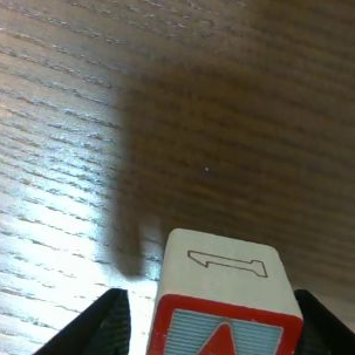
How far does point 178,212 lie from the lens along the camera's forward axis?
10.2 centimetres

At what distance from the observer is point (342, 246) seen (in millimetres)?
103

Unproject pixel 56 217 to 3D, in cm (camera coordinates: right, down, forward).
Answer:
(-3.2, 1.1, 10.4)

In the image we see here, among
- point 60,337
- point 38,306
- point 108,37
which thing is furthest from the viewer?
point 38,306

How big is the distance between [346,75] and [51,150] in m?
0.076

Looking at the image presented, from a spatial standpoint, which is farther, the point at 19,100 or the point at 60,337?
the point at 19,100

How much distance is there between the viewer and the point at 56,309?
0.370 ft

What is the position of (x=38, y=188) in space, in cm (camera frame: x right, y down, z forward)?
(-3.6, 0.3, 10.2)

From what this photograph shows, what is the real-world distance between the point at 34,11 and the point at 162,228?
0.200ft

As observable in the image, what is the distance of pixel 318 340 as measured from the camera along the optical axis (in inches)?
2.69

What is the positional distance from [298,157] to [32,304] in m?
0.086

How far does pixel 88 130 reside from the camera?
0.318 ft

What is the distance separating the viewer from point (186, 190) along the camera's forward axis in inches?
3.95

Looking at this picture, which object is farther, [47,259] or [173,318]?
[47,259]

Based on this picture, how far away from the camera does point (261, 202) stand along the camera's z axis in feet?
0.329

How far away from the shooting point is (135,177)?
10.0 cm

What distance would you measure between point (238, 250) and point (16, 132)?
62 millimetres

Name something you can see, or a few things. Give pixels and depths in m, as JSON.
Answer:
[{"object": "block", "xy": [222, 272], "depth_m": 0.082}]
